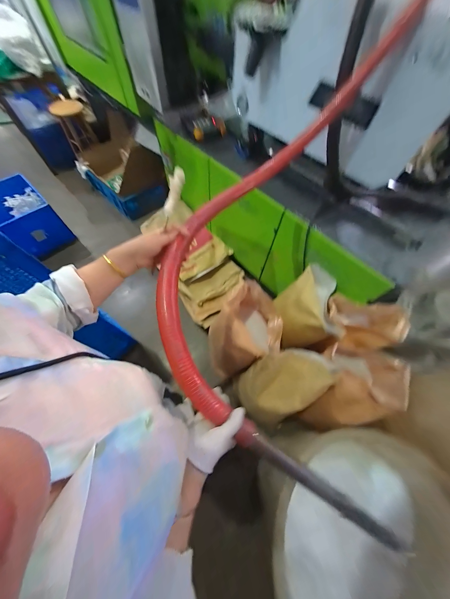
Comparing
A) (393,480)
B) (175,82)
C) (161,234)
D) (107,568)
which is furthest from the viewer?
(175,82)

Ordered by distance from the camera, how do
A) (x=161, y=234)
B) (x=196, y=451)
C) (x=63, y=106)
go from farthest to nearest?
(x=63, y=106) → (x=161, y=234) → (x=196, y=451)

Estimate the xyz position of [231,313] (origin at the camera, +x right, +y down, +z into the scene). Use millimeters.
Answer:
(30, 71, 956)

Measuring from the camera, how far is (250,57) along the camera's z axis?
82.2cm

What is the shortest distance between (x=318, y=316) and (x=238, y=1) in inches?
61.96

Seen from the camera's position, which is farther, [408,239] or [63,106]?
[63,106]

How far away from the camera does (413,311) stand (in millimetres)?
1292

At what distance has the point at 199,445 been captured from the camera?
0.337 m

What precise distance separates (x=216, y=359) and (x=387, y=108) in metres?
1.485

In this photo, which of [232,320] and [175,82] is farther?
[175,82]

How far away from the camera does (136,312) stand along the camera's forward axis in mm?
1810

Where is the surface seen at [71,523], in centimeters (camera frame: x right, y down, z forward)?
(-10.3, 15.0, 13.0)

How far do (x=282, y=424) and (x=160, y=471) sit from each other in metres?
1.208

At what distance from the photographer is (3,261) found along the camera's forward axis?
1.848 ft

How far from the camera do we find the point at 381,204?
104.4 cm

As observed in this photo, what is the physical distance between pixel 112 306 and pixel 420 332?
233.7 centimetres

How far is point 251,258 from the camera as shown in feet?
5.305

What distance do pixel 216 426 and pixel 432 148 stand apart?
176.3 centimetres

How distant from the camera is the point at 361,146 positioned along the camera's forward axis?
0.763 metres

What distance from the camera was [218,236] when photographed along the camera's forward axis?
162.7cm

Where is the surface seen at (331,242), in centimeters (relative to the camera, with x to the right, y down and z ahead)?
(51.3, -27.4, 93.8)

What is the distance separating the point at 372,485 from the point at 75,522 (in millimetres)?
1072

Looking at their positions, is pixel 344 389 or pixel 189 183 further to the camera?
pixel 189 183
